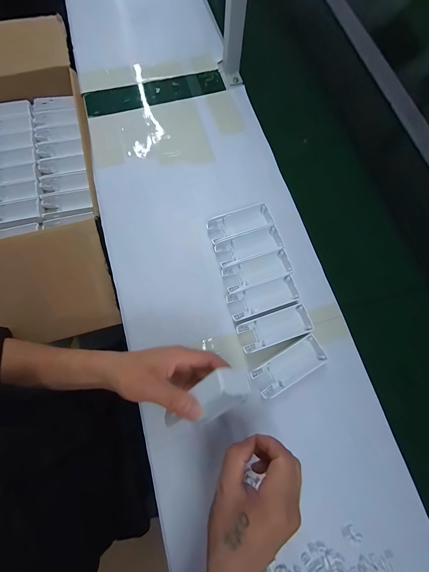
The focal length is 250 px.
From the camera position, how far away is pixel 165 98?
0.521m

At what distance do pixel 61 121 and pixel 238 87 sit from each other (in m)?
0.395

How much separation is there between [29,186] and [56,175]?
5.6 centimetres

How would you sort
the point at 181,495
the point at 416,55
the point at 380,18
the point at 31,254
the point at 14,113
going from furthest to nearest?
the point at 380,18 → the point at 416,55 → the point at 14,113 → the point at 31,254 → the point at 181,495

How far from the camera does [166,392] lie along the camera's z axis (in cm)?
25.1

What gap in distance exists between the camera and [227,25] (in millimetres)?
485

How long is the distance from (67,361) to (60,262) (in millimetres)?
227

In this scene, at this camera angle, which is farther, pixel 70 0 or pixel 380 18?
pixel 380 18

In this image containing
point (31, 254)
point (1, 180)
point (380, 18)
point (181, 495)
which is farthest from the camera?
point (380, 18)

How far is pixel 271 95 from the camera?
0.730 m

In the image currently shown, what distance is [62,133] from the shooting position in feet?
1.752

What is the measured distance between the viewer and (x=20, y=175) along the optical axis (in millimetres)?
509

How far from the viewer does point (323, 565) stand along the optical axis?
0.310 metres

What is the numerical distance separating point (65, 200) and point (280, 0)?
2.562 ft

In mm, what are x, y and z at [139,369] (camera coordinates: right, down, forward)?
(-82, 91, 271)

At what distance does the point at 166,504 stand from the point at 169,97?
28.37 inches

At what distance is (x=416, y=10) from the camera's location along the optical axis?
3.414ft

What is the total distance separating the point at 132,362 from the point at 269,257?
27.1 cm

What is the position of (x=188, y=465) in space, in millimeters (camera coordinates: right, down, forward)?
(-38, 266, 368)

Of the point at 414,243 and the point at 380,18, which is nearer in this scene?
the point at 414,243

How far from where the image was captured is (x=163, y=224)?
48.8 centimetres

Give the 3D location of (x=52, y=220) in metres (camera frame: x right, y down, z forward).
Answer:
(-0.315, -0.128, 0.481)
